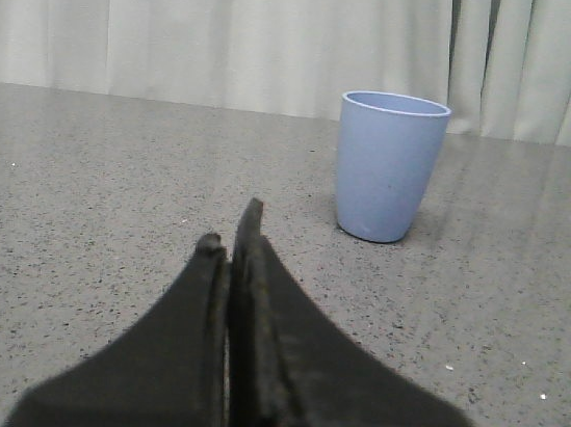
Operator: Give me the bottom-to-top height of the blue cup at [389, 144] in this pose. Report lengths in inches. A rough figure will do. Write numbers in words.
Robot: four inches
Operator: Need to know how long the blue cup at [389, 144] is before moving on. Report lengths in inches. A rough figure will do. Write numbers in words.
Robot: five inches
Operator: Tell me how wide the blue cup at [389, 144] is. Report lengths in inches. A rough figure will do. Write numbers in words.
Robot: three inches
